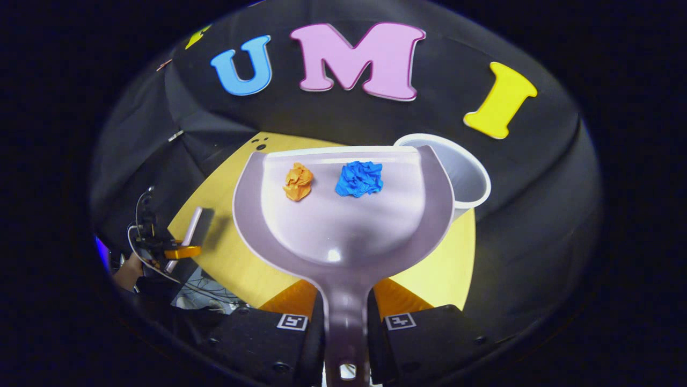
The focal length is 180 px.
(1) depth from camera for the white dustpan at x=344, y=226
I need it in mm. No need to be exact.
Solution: 158 mm.
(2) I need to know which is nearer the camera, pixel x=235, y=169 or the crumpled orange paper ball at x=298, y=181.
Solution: The crumpled orange paper ball at x=298, y=181.
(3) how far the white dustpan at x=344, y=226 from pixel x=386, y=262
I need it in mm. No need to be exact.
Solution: 54 mm.
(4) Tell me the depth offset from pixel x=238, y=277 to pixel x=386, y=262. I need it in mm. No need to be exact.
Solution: -93 mm.
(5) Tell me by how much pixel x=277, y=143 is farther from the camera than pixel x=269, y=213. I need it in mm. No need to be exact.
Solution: 284 mm.
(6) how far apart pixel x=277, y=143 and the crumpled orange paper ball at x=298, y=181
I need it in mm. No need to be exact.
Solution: 359 mm.
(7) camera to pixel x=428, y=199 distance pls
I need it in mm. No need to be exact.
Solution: 158 mm.
